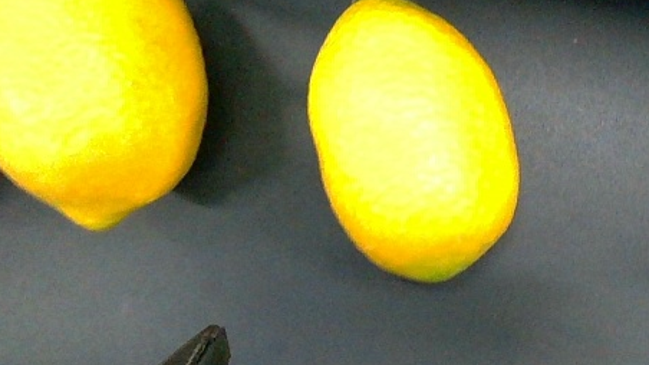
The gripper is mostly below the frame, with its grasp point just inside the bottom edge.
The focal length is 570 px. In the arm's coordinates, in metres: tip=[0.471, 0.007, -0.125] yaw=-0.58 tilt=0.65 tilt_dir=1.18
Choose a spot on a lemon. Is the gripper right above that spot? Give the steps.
Lemon: pixel (85, 68)
Going straight down, the gripper lands at: (470, 318)
Error right in the image: about -0.104 m
Error up in the image: about 0.068 m
Image right, in the arm's axes = (cos(yaw), sin(yaw)) = (cos(-0.58), sin(-0.58)) = (0.836, -0.548)
Image up, in the arm's axes = (-sin(yaw), cos(yaw)) = (0.548, 0.836)
Move = error right * image right + error up * image up = -0.104 * (0.836, -0.548) + 0.068 * (0.548, 0.836) = (-0.050, 0.114) m
Target = tip + move = (0.471, 0.007) + (-0.050, 0.114) = (0.421, 0.121) m
Length of the move = sqrt((-0.050)^2 + 0.114^2) = 0.124 m
Lined up (within 0.02 m)? 0.124 >= 0.02, so no
